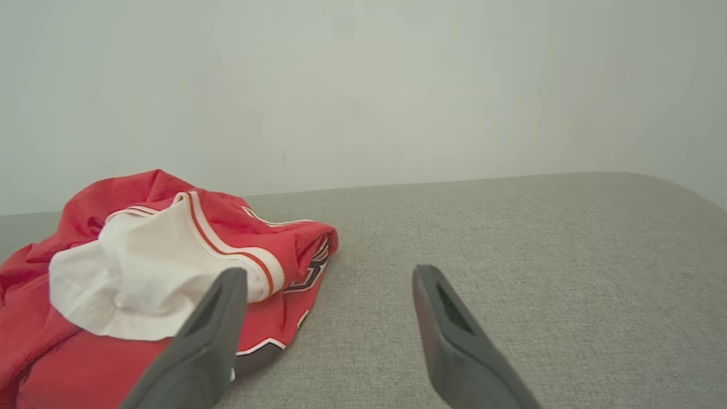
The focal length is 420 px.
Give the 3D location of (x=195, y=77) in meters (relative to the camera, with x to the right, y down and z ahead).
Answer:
(-0.248, -0.186, 0.639)

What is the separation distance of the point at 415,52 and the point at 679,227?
39.3 cm

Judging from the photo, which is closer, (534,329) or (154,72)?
(534,329)

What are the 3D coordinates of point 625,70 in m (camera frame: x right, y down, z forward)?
(0.363, -0.183, 0.617)

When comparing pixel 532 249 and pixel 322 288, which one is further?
pixel 532 249

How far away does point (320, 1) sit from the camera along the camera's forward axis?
599 mm

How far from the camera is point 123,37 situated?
2.039 feet

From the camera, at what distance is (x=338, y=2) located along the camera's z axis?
599mm

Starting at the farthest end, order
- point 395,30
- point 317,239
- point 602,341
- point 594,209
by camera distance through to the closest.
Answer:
1. point 395,30
2. point 594,209
3. point 317,239
4. point 602,341

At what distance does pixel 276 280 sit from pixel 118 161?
56.9cm

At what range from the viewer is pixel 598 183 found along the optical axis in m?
0.485

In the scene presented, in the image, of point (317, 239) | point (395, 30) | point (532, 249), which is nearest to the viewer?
point (317, 239)

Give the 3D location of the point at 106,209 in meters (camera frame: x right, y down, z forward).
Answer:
(-0.199, 0.003, 0.315)

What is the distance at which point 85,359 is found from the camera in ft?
0.670

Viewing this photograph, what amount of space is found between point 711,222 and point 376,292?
1.079ft

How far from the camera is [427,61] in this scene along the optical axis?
62.2 cm

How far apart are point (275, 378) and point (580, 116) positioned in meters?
0.594

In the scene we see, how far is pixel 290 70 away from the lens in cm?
63.1

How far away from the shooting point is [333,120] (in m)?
0.656

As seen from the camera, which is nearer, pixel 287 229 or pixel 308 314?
pixel 308 314

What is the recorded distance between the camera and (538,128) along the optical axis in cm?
65.1

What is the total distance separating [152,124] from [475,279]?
0.577 meters

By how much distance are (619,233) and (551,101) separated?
324 millimetres
